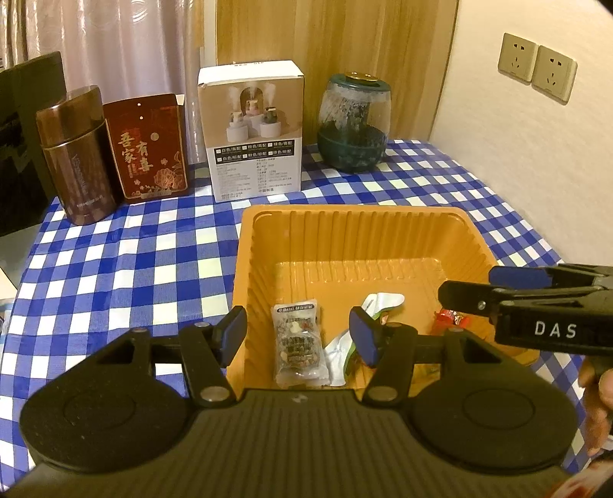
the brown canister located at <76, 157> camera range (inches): 11.7
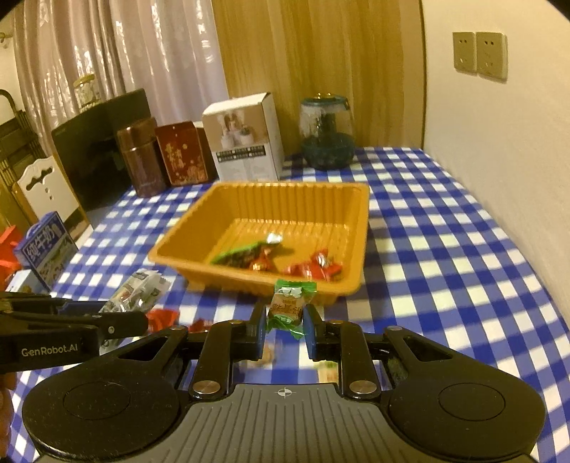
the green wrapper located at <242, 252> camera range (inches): 14.4
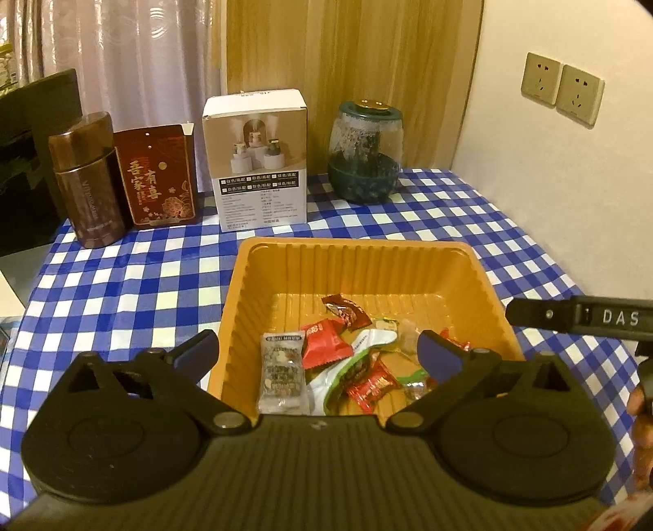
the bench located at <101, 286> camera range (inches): 13.5
